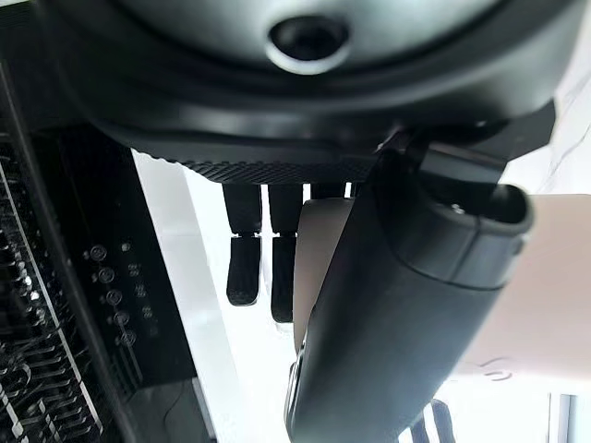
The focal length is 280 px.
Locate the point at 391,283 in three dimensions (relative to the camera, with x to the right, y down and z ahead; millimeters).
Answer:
(19, 12, 64)

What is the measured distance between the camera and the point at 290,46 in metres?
0.047

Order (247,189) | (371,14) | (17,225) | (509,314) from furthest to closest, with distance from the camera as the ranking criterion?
(17,225) → (247,189) → (509,314) → (371,14)

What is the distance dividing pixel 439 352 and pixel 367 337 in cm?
1.8

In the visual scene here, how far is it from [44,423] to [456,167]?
51.1cm

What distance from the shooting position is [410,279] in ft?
0.201

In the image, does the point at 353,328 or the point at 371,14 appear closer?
the point at 371,14

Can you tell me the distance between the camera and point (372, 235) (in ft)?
0.216

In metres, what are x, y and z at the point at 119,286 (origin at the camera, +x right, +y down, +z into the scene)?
(-0.213, 0.062, 0.313)

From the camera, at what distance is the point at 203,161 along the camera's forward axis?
0.071m

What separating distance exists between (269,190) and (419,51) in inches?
3.75

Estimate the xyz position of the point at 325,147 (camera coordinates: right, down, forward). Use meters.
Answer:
(0.004, -0.019, 0.063)

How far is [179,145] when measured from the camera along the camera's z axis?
6.1cm

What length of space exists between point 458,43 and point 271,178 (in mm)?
63

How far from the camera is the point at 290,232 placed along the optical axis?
0.148m

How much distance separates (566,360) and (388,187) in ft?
0.272

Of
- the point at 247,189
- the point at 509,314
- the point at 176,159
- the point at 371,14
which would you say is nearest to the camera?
the point at 371,14

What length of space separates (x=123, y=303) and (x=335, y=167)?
336 millimetres

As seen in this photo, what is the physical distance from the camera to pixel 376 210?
6.5 centimetres

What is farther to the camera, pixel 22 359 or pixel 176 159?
pixel 22 359

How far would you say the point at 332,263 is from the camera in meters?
0.080

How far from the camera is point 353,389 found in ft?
0.254

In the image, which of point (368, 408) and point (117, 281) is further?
point (117, 281)
